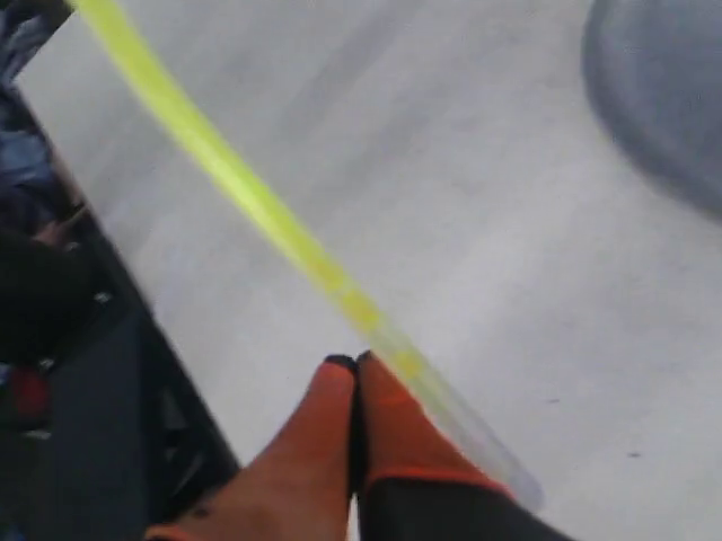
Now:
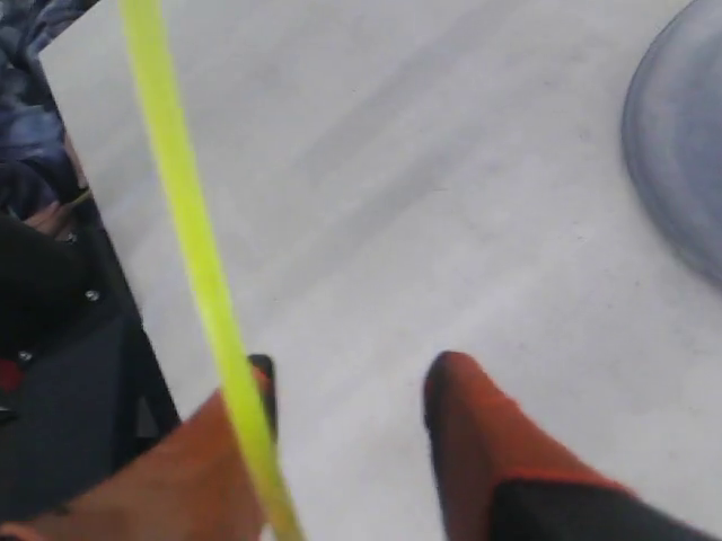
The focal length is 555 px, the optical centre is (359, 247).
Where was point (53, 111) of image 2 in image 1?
[37, 134]
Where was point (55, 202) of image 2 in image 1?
[52, 222]
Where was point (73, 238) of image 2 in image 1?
[77, 247]
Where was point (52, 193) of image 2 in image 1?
[48, 213]
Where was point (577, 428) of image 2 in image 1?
[575, 353]
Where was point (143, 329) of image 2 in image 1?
[159, 323]
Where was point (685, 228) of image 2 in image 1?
[656, 154]
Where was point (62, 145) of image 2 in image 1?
[50, 166]
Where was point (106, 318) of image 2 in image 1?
[120, 318]
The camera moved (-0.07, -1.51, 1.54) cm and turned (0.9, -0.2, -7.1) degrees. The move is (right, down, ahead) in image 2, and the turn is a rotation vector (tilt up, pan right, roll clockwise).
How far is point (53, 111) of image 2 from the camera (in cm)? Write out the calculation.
Match in image 1: (37, 134)
Lens distortion: small
With the camera's turn undone = (37, 134) rotated by (-0.9, 0.2, 7.1) degrees = (57, 105)
Parallax in y = 105 - 111 = -6 px, too small to triangulate
Estimated depth ≈ 91.3 cm
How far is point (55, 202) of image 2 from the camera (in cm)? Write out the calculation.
Match in image 1: (52, 222)
Lens distortion: small
With the camera's turn undone = (52, 222) rotated by (-0.9, 0.2, 7.1) degrees = (60, 193)
Parallax in y = 193 - 202 = -9 px, too small to triangulate
Estimated depth ≈ 86.0 cm
